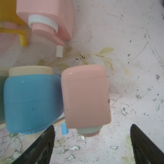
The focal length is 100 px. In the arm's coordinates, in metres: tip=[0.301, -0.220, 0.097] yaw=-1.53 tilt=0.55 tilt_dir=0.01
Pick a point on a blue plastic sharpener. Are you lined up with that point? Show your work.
Blue plastic sharpener: at (32, 99)
Going straight down, the gripper lands at: (92, 128)
Offset right in the picture: about -0.063 m
Offset up in the picture: about 0.028 m
Picture right, in the arm's axes = (cos(yaw), sin(yaw)) = (cos(-1.53), sin(-1.53)) = (0.041, -0.999)
Picture up, in the arm's axes = (-sin(yaw), cos(yaw)) = (0.999, 0.041)
Move = offset right * picture right + offset up * picture up = -0.063 * (0.041, -0.999) + 0.028 * (0.999, 0.041) = (0.025, 0.064) m
Goal = tip + move = (0.301, -0.220) + (0.025, 0.064) = (0.326, -0.156) m
Distance to move = sqrt(0.025^2 + 0.064^2) = 0.069 m
Lined up (within 0.02 m)? 0.069 >= 0.02, so no
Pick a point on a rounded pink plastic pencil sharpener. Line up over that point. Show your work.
Rounded pink plastic pencil sharpener: at (85, 95)
Going straight down, the gripper lands at: (92, 128)
Offset right in the picture: about -0.008 m
Offset up in the picture: about 0.032 m
Picture right, in the arm's axes = (cos(yaw), sin(yaw)) = (cos(-1.53), sin(-1.53)) = (0.041, -0.999)
Picture up, in the arm's axes = (-sin(yaw), cos(yaw)) = (0.999, 0.041)
Move = offset right * picture right + offset up * picture up = -0.008 * (0.041, -0.999) + 0.032 * (0.999, 0.041) = (0.032, 0.009) m
Goal = tip + move = (0.301, -0.220) + (0.032, 0.009) = (0.333, -0.211) m
Distance to move = sqrt(0.032^2 + 0.009^2) = 0.033 m
Lined up before moving (within 0.02 m)? 0.033 >= 0.02, so no
